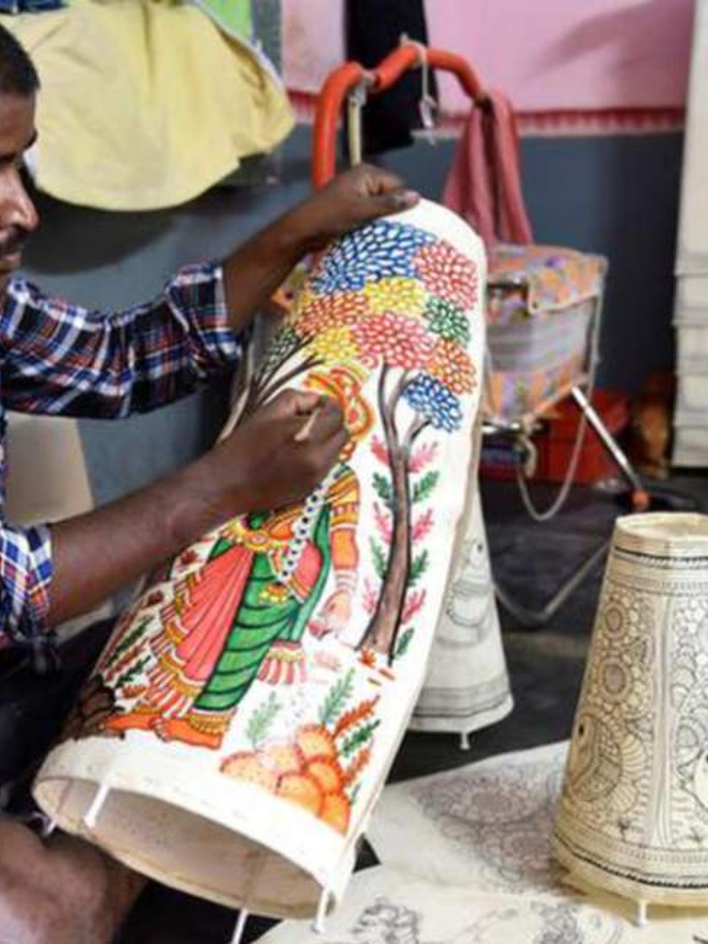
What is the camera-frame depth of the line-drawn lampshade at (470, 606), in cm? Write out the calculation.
Opposite edges: (478, 481), (411, 732)
Real size parallel to the image plane ≈ 34.2 cm
Apparent size = √((478 − 411)² + (732 − 481)²) = 260 px
Focal length ≈ 1340 px
Depth = focal length × real size / apparent size = 1340 × 34.2 / 260 = 176.3 cm
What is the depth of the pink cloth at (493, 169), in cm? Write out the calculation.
Opposite edges: (489, 91), (512, 245)
Real size parallel to the image plane ≈ 30.5 cm
Apparent size = √((512 − 489)² + (245 − 91)²) = 156 px
Depth = focal length × real size / apparent size = 1340 × 30.5 / 156 = 262.0 cm
